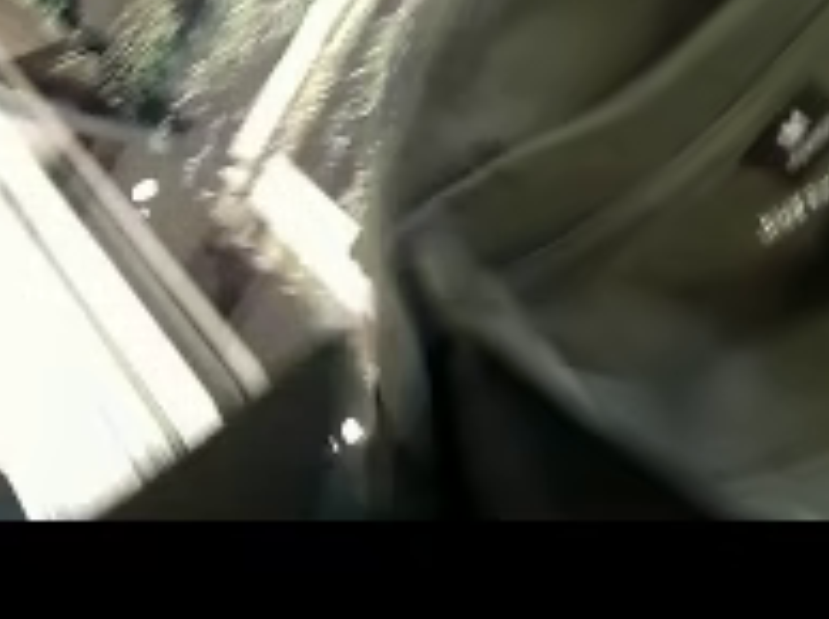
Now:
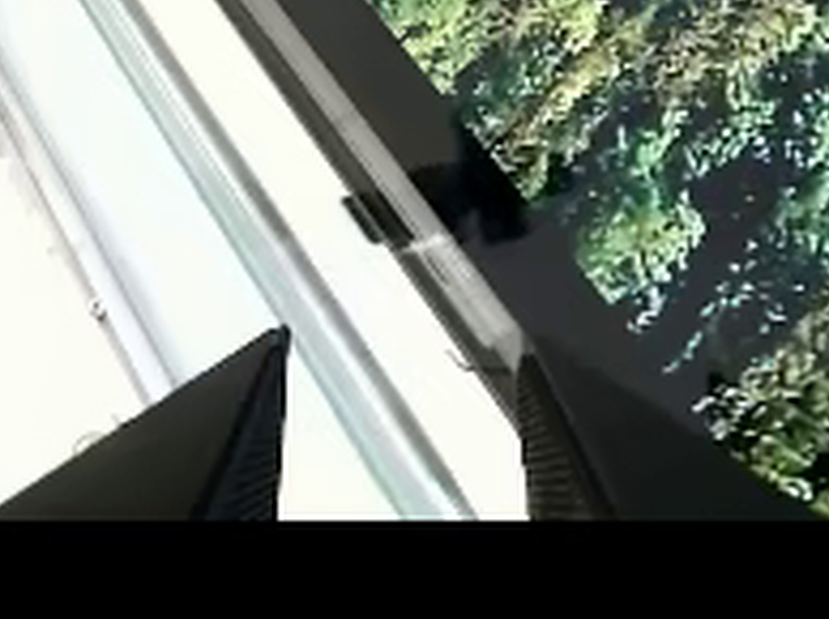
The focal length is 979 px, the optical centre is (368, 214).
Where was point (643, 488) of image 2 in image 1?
on the gripper
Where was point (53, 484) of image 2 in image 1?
on the gripper
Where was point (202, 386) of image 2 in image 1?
on the gripper
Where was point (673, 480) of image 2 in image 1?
on the gripper
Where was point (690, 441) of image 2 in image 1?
on the gripper
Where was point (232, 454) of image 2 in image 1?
on the gripper
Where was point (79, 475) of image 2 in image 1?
on the gripper
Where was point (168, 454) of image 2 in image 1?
on the gripper
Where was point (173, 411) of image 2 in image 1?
on the gripper
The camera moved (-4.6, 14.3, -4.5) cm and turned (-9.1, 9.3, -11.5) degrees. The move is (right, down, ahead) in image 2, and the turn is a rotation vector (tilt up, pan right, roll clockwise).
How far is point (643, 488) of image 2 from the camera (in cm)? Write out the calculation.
Same point in image 1: it moves with the camera, so can't triangulate
Estimated depth ≈ 10.9 cm
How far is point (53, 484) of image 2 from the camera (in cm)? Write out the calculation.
Same point in image 1: it moves with the camera, so can't triangulate
Estimated depth ≈ 10.9 cm
